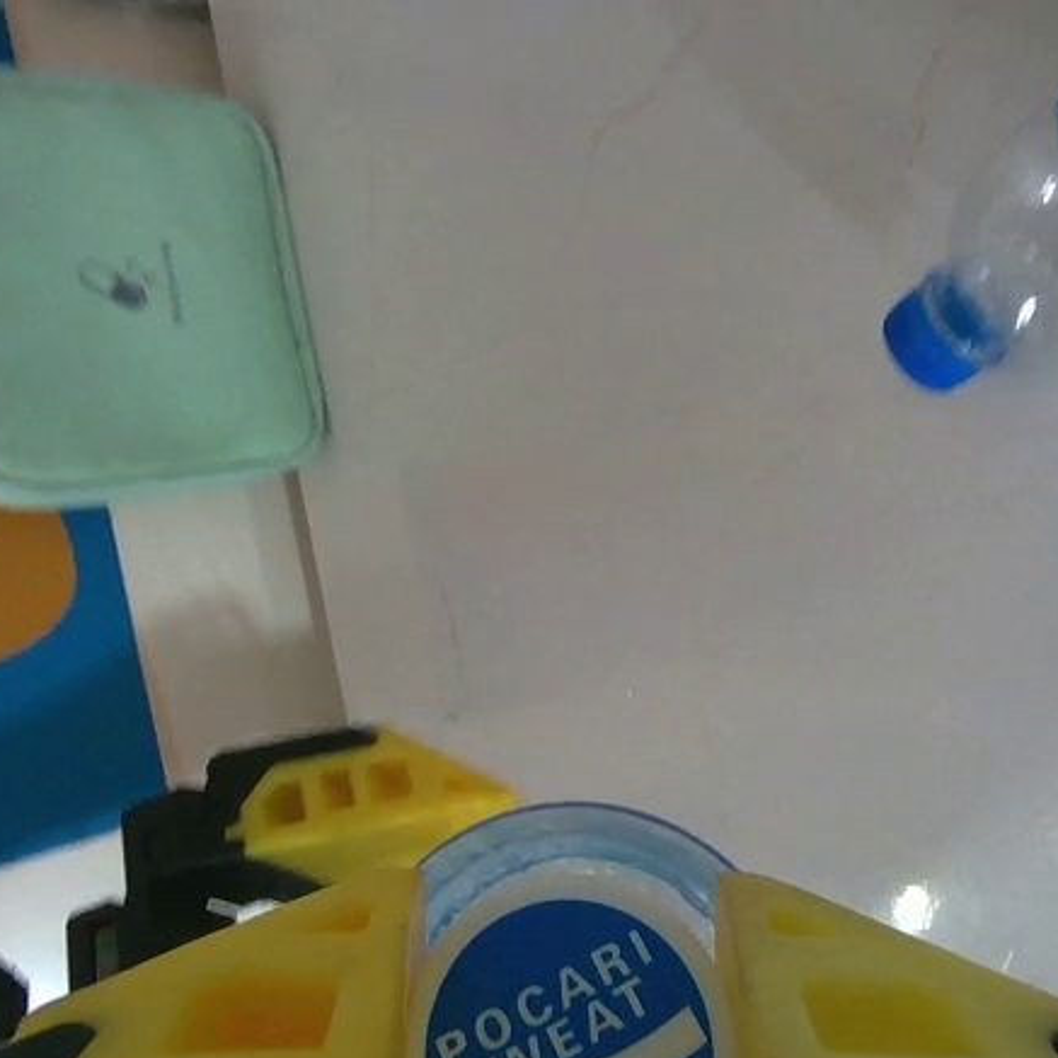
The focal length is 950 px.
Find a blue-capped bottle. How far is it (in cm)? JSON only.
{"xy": [567, 1005], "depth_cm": 7.3}
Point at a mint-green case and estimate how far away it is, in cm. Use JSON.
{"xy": [115, 332], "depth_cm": 58.9}
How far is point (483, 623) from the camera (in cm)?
55.5
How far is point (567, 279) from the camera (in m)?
0.44
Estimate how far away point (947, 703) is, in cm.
31.7
